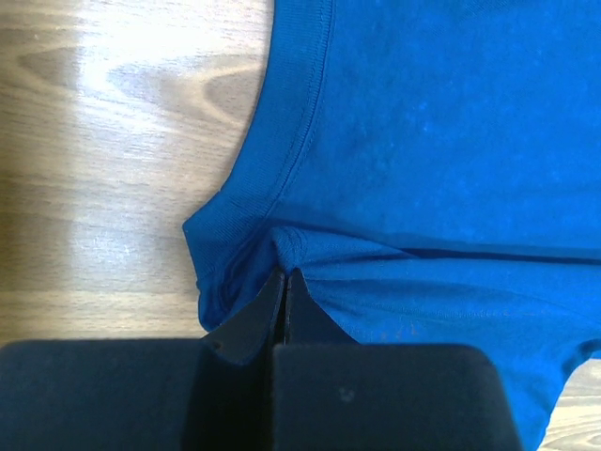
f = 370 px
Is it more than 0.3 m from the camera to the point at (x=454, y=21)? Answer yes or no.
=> no
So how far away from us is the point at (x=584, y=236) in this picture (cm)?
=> The camera is 20.9 cm from the point at (x=584, y=236).
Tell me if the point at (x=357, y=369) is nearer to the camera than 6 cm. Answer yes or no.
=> yes
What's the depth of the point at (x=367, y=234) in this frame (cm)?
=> About 17.7 cm.
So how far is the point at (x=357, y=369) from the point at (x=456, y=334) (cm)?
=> I get 20.4 cm.
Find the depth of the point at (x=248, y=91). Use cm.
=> That's 14.9 cm.
